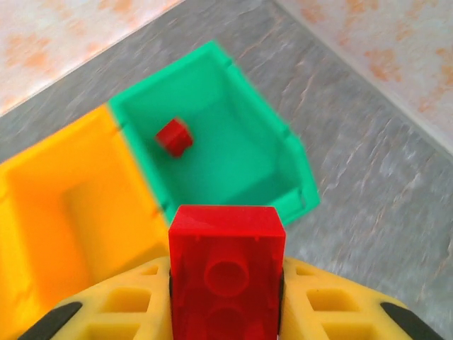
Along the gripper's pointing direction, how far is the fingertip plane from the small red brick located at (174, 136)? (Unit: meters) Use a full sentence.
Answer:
Depth-wise, along the approach, the small red brick located at (174, 136) lies in front of the fingers by 0.206 m.
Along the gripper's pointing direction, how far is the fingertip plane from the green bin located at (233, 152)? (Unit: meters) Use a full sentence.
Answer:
Depth-wise, along the approach, the green bin located at (233, 152) lies in front of the fingers by 0.215 m.
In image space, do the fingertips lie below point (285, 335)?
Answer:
No.
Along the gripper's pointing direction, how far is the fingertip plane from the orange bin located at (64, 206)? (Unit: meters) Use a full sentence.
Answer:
Depth-wise, along the approach, the orange bin located at (64, 206) lies in front of the fingers by 0.188 m.
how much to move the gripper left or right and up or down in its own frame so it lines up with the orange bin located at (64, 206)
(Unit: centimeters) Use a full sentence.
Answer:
To center the orange bin located at (64, 206) on the tool axis, the gripper moves 18.5 cm left and 10.1 cm down.
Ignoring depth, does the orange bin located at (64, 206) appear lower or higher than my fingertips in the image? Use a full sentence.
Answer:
The orange bin located at (64, 206) is higher in the image.
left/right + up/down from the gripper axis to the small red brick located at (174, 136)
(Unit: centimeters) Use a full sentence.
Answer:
To line the gripper up with the small red brick located at (174, 136) in its own frame, it should move 5.8 cm left and 2.5 cm down.
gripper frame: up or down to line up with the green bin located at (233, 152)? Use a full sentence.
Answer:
To aim directly at the green bin located at (233, 152), the end effector must shift, in its own frame, down.
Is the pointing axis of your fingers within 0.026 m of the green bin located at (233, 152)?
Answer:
No
